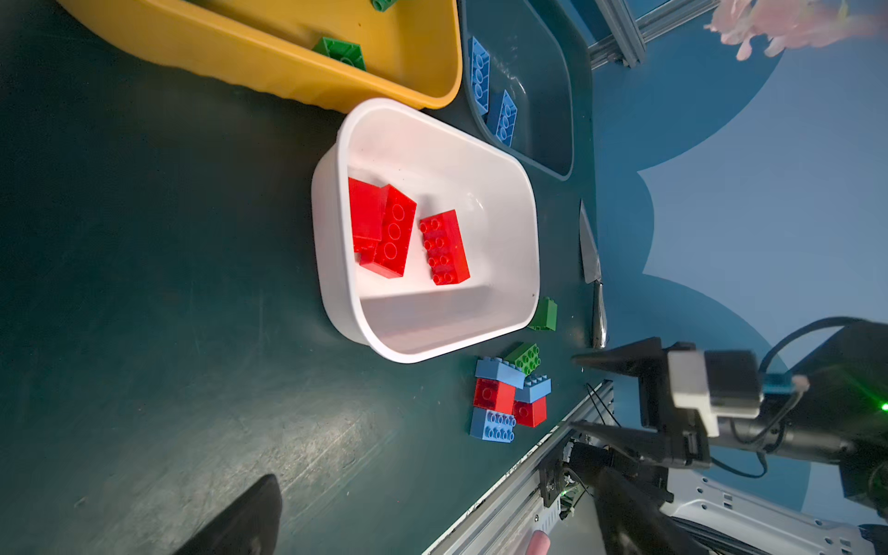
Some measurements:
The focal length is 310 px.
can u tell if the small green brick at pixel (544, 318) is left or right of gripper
right
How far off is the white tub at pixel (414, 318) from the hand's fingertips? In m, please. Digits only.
0.207
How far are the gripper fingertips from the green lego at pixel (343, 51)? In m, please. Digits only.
0.268
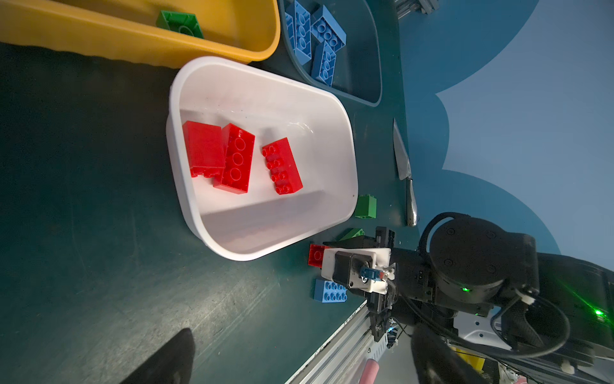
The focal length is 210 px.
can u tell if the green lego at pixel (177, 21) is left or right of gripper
left
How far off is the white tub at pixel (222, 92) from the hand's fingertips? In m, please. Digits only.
0.216
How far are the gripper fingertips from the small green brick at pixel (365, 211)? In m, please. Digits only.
0.358
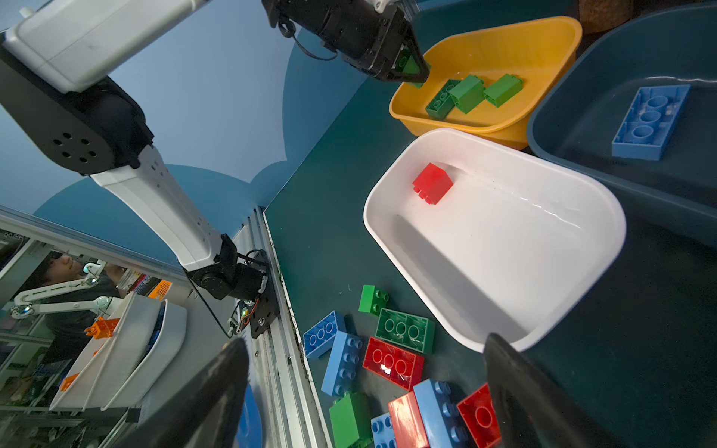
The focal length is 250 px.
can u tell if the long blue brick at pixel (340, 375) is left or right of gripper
left
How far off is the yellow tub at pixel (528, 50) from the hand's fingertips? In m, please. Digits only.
0.423
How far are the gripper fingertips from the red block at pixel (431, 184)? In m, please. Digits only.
0.279
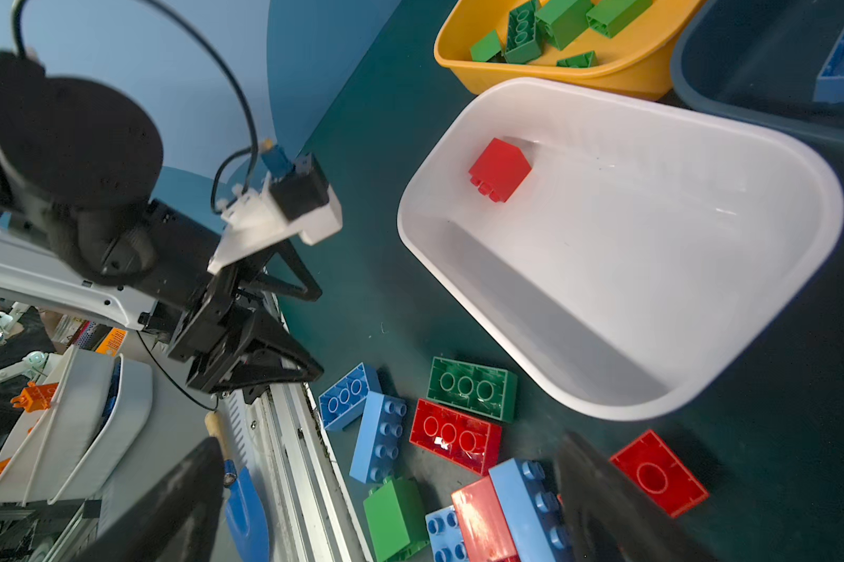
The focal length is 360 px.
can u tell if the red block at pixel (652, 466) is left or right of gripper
right
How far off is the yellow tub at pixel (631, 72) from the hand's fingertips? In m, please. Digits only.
0.288
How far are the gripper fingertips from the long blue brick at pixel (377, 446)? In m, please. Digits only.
0.218
